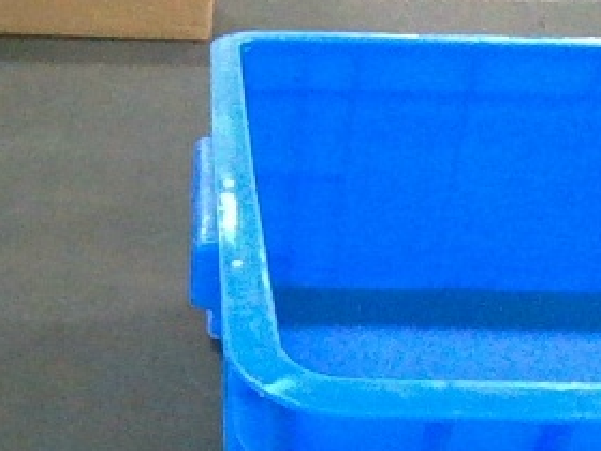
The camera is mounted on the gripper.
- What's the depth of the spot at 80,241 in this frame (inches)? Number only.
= 24.4
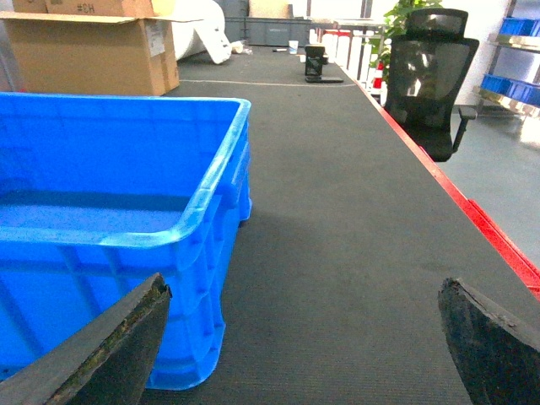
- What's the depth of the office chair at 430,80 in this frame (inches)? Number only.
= 78.9
